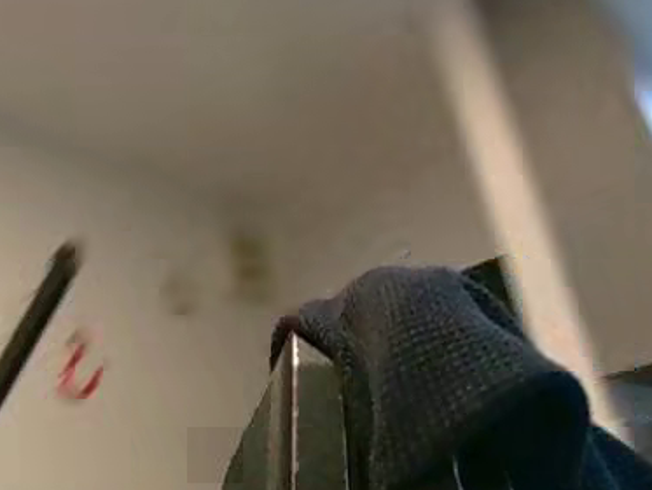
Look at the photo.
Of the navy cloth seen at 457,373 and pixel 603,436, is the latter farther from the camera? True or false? True
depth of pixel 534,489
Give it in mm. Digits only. 77
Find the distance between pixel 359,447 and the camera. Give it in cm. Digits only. 7.8
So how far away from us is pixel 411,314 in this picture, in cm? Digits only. 8.1
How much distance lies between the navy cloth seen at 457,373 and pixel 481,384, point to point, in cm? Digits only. 0.3
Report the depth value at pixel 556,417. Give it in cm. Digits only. 7.4
